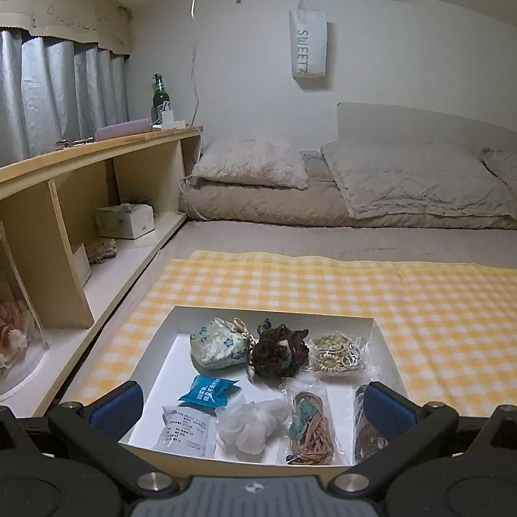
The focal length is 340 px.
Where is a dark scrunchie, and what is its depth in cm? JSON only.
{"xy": [281, 349], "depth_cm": 42.5}
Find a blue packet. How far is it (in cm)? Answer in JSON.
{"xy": [209, 389], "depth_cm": 39.4}
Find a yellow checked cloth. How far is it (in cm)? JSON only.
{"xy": [433, 301], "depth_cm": 61.6}
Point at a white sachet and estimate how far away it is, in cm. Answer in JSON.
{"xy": [185, 434], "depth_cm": 32.6}
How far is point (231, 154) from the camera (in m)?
1.03
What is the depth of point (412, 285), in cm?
67.6
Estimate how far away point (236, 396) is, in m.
0.41
